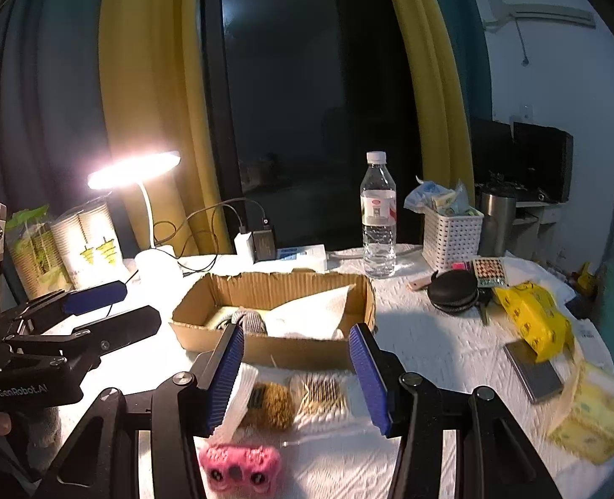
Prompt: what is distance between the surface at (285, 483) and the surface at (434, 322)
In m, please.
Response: Looks like 0.290 m.

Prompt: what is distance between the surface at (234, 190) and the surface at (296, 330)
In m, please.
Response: Looks like 0.670 m.

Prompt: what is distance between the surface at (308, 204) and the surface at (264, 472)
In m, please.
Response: Looks like 0.885 m.

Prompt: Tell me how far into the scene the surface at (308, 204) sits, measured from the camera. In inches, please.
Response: About 38.0 in from the camera.

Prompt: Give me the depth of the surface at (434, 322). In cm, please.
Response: 33.8 cm from the camera.

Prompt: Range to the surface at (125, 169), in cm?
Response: It's about 30.8 cm away.

